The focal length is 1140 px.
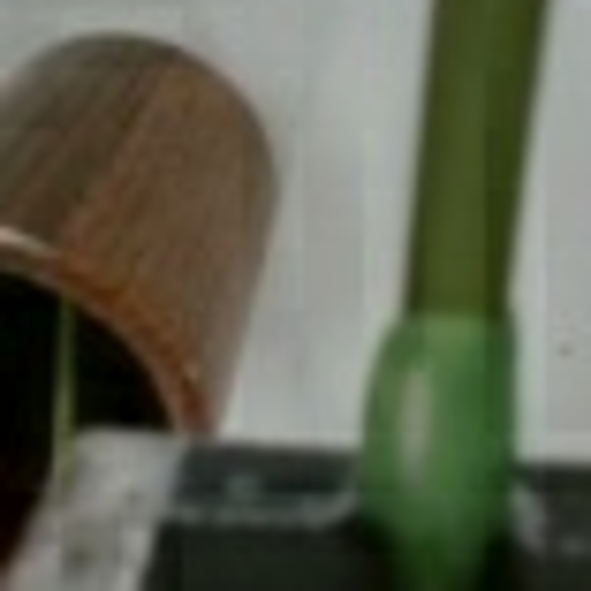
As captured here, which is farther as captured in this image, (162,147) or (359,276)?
(359,276)

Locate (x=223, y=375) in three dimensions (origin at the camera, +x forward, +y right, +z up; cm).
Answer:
(24.3, -1.5, -1.7)

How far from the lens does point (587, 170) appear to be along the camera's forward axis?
1.146 ft

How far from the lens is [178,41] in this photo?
13.72 inches

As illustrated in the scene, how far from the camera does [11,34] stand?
354 mm

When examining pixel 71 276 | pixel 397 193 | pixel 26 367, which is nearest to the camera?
pixel 71 276

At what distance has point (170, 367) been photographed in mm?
216

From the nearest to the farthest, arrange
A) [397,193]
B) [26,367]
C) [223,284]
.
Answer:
1. [223,284]
2. [26,367]
3. [397,193]

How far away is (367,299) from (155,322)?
166 millimetres

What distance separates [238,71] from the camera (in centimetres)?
35.0

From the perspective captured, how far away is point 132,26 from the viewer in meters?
0.348

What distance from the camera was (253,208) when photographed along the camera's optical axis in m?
0.311

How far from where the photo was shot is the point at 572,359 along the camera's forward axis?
0.375 metres

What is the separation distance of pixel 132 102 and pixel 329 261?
0.326ft

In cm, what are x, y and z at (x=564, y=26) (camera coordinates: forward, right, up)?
(33.3, 7.7, 7.7)

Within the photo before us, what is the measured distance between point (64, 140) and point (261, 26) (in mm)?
104

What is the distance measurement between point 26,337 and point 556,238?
0.163m

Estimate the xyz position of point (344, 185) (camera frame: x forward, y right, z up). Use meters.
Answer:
(0.360, 0.015, 0.034)

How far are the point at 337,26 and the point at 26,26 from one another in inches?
3.60

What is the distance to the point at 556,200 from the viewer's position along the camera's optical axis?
0.354 meters

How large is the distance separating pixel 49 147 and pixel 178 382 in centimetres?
6.7

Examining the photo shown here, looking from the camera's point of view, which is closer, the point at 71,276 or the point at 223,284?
the point at 71,276
